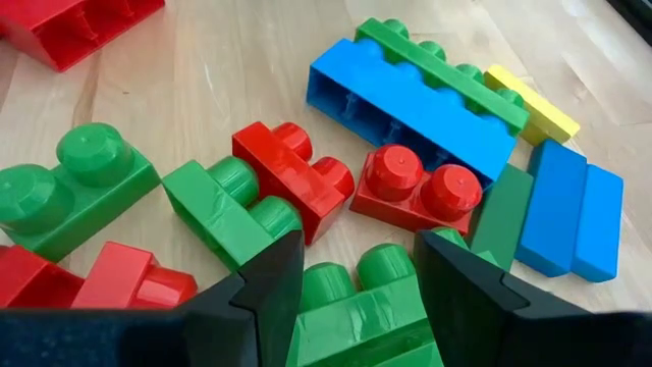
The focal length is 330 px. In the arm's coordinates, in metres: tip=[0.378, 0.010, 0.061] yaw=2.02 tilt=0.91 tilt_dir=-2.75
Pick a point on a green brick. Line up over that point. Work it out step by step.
Green brick: pixel (358, 301)
Spot straight below the gripper: (345, 280)
Offset right in the image ≈ 0.006 m
Offset up in the image ≈ -0.009 m
Image right, in the arm's axes = (cos(yaw), sin(yaw)) = (cos(2.02), sin(2.02)) = (-0.434, 0.901)
Image up, in the arm's axes = (-sin(yaw), cos(yaw)) = (-0.901, -0.434)
Move = offset right · image right + offset up · image up = 0.006 · (-0.434, 0.901) + (-0.009) · (-0.901, -0.434) = (0.006, 0.009) m
Target = tip + move = (0.378, 0.010) + (0.006, 0.009) = (0.384, 0.019) m
Length of the move = √(0.006² + 0.009²) = 0.011 m
Lined up before the move (within 0.02 m)? 0.011 < 0.02, so yes
